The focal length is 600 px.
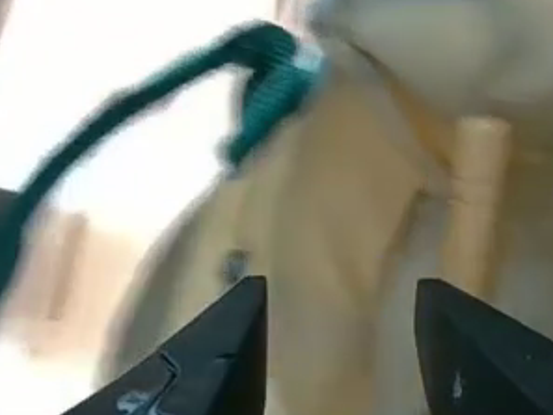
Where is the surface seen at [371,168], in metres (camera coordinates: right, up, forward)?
(0.026, 0.011, 0.166)

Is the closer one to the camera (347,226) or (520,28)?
(520,28)

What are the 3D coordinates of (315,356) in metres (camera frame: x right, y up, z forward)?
(0.010, -0.038, 0.152)

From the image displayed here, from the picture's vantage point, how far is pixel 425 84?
0.158m

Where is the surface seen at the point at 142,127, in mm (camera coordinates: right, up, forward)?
(-77, 46, 347)

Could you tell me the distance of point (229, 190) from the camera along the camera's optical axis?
0.142 meters

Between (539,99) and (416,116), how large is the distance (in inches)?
1.23

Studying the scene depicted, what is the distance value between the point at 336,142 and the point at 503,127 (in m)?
0.045

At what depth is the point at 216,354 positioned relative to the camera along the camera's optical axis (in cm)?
7.4

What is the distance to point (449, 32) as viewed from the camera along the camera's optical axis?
0.149 metres

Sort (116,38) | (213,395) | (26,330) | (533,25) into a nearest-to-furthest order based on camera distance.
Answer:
(213,395)
(533,25)
(26,330)
(116,38)

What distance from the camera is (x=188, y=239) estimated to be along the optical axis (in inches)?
5.67

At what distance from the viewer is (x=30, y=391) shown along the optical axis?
1.055 ft

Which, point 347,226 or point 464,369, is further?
point 347,226

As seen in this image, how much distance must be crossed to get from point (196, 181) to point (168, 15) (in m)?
0.114

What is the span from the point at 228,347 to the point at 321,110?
3.38 inches

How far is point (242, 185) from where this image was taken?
0.465 feet

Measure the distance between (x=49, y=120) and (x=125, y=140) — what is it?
6.6cm

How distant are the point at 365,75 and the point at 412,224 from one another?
0.046m

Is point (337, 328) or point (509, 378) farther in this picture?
point (337, 328)

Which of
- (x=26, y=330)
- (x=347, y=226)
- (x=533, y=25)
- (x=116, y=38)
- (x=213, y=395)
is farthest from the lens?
(x=116, y=38)

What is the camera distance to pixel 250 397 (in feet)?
0.282

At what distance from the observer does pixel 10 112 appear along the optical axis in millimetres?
397
